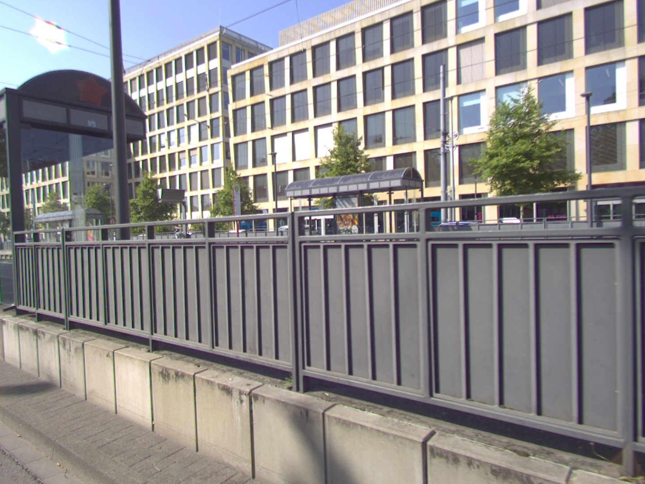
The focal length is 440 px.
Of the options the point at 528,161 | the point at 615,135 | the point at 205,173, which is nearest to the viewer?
the point at 528,161

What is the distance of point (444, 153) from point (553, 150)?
6678 millimetres

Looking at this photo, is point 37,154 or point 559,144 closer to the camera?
point 37,154

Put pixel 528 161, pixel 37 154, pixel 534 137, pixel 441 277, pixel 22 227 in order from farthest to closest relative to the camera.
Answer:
pixel 534 137 → pixel 528 161 → pixel 441 277 → pixel 37 154 → pixel 22 227

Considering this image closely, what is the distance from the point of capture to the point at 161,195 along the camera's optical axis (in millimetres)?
24901

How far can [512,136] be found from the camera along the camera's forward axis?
27.1m

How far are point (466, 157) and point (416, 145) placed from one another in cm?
399

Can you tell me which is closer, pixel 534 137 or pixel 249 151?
pixel 534 137

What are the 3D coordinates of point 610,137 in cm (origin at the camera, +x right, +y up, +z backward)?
(1810, 642, -3000)

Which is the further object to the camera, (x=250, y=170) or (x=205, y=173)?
(x=205, y=173)

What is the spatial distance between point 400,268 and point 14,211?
10786 mm

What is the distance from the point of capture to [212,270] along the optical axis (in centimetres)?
1743

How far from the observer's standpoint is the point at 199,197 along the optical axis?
68873 mm

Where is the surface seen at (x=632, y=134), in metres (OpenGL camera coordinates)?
(18.87, 6.38, -29.21)

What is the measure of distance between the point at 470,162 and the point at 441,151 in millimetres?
7858

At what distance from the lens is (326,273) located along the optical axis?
1426cm

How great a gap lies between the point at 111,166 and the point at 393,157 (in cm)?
3626

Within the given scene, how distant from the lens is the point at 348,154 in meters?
32.4

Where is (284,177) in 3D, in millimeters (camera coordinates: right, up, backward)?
(-3955, 6439, -45410)

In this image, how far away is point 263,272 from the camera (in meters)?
15.7

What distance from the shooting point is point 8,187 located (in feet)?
15.6

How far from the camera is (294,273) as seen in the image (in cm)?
1504

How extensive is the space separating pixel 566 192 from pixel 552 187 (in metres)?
6.86
